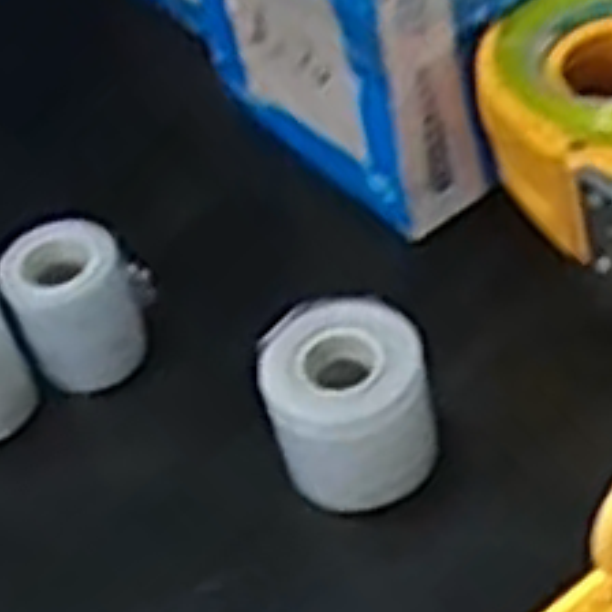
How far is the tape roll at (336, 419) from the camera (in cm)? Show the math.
Edge pixels: (347, 297), (347, 514)
Physical size ≈ 9.2 cm
Size in pixels = 514 - 297 = 217 px
Focal length ≈ 1600 px
Depth = focal length × physical size / size in pixels = 1600 × 9.2 / 217 = 67.8 cm
